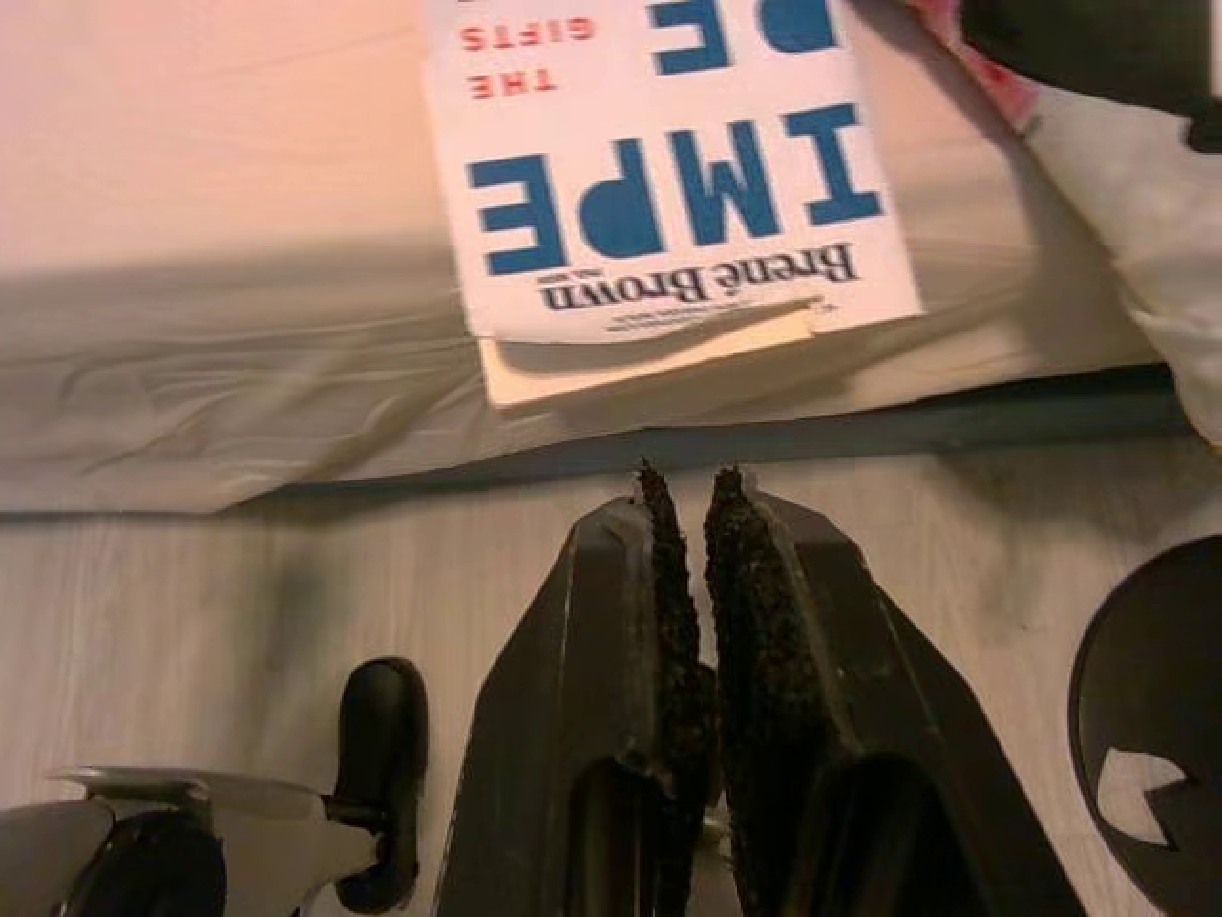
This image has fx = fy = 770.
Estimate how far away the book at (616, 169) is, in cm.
26.8
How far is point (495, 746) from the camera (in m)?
0.064
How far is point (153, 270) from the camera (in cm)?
29.8
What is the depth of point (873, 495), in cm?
67.9
